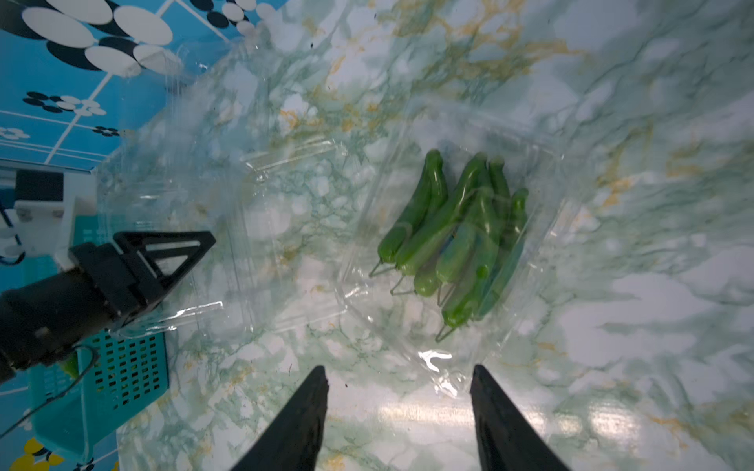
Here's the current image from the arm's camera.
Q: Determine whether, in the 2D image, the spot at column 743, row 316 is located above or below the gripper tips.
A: above
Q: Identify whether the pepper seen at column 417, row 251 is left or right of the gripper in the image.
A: right
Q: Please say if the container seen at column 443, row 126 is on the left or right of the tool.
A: right
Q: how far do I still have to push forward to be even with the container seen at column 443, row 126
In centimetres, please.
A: around 18.6 cm
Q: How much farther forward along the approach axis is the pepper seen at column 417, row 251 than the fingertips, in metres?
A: around 0.111 m
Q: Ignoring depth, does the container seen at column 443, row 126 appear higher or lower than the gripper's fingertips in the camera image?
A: higher
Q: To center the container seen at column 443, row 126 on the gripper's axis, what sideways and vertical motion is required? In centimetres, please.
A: right 4.7 cm and up 6.1 cm
